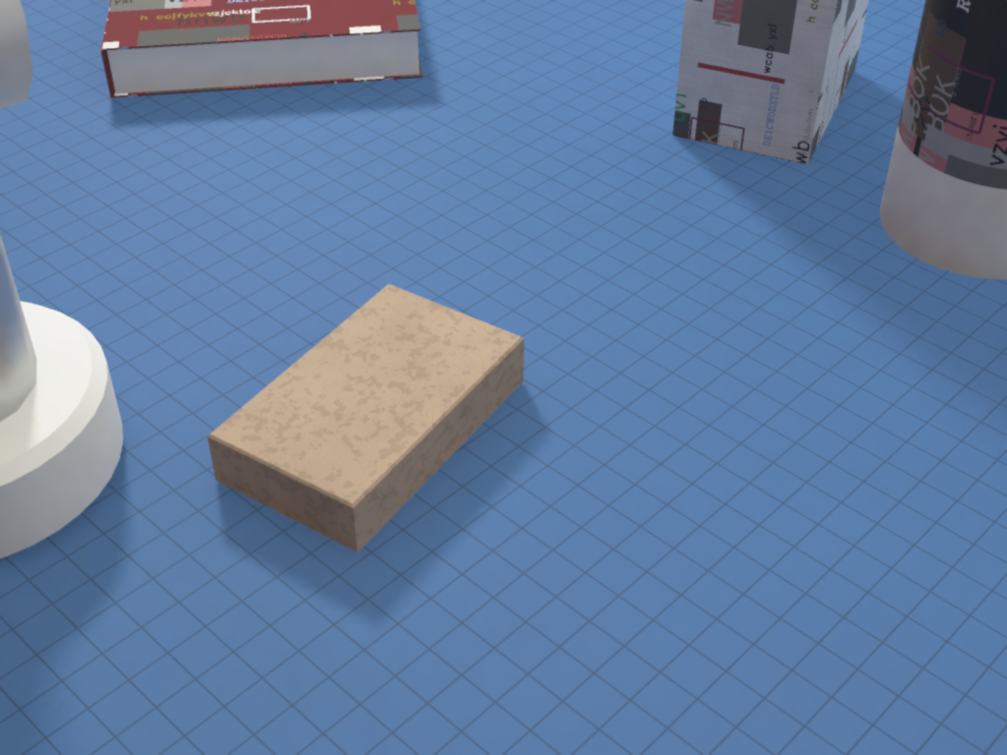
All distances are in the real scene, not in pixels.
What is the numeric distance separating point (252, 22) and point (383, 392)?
272 millimetres

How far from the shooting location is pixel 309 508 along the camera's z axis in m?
0.41

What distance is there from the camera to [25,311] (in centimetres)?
43.8

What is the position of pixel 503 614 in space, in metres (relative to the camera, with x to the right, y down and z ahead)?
(0.000, 0.069, 0.386)

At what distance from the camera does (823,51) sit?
54.1 centimetres

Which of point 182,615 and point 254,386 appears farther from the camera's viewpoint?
point 254,386

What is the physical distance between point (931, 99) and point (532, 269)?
0.16 meters

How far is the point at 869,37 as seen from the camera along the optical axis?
668mm

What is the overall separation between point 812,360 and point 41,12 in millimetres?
449

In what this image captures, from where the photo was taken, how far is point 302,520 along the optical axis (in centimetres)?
41.1

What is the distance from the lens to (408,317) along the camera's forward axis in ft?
1.51

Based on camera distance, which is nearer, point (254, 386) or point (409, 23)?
point (254, 386)

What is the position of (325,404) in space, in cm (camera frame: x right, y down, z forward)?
(-5.7, 0.9, 42.4)

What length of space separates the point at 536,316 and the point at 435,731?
184 millimetres

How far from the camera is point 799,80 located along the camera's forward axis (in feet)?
1.81

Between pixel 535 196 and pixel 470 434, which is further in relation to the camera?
pixel 535 196

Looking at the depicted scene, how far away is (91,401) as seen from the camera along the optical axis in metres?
0.41
